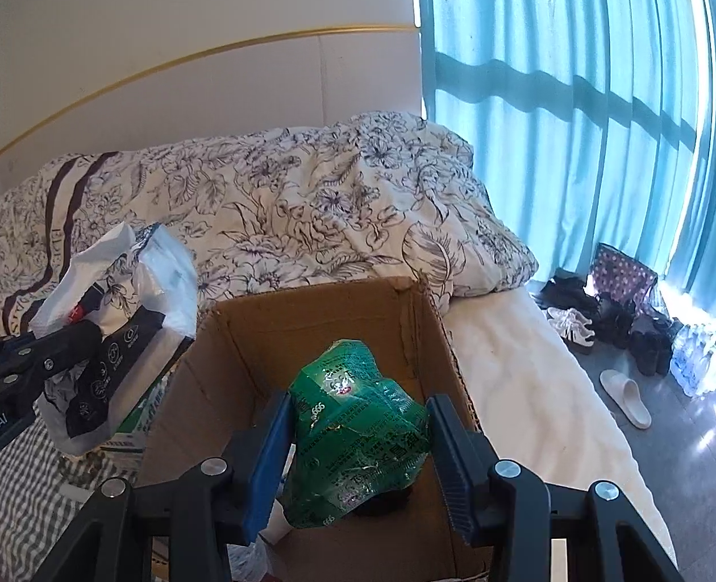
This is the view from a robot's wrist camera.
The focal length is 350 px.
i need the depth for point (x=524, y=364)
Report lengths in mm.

Roughly 422mm.

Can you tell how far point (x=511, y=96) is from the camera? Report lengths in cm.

Somewhere near 108.7cm.

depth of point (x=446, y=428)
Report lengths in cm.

Depth: 9.6cm.

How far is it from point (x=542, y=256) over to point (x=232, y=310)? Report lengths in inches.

Approximately 58.2in.

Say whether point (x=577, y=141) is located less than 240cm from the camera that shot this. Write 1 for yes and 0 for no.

1

